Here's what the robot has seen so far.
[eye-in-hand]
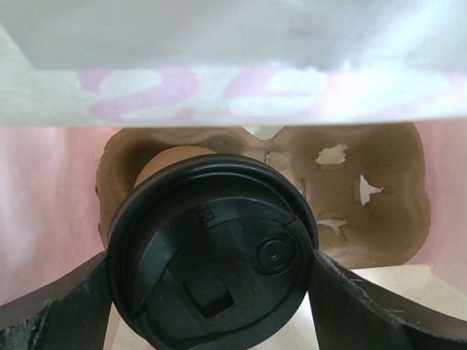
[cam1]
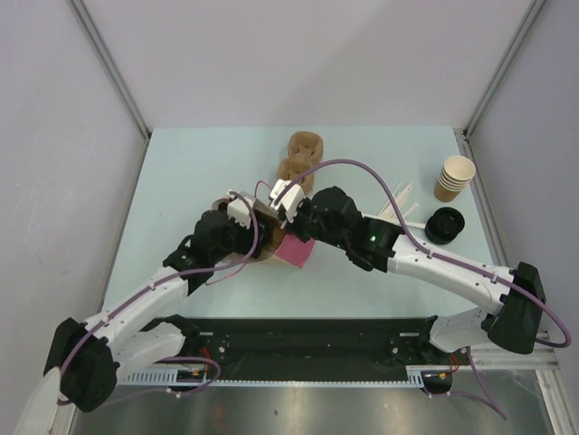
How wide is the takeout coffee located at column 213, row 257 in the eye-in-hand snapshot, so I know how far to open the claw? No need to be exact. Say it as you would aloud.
Three inches
